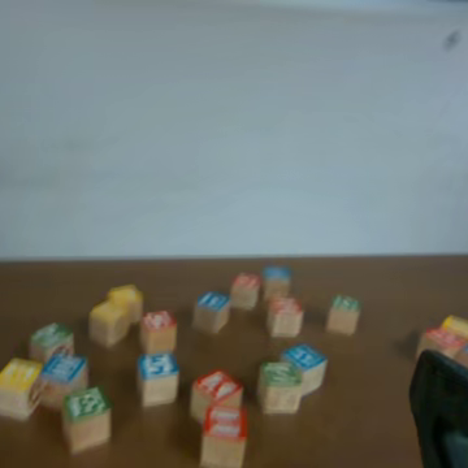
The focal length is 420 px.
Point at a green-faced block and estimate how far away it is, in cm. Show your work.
Pixel: (86, 402)
Endpoints: (64, 409), (106, 398)
Size in pixels = √((106 - 64)² + (409 - 398)²) = 43 px
Physical size ≈ 3.3 cm
Distance = focal length · physical size / size in pixels = 420 · 3.3 / 43 = 32.2 cm
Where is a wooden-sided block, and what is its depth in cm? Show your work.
Pixel: (224, 427)
Endpoints: (203, 436), (246, 439)
Size in pixels = √((246 - 203)² + (439 - 436)²) = 43 px
Physical size ≈ 3.1 cm
Distance = focal length · physical size / size in pixels = 420 · 3.1 / 43 = 30.3 cm
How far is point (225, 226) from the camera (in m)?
0.652
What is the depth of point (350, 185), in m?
0.655
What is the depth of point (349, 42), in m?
0.571
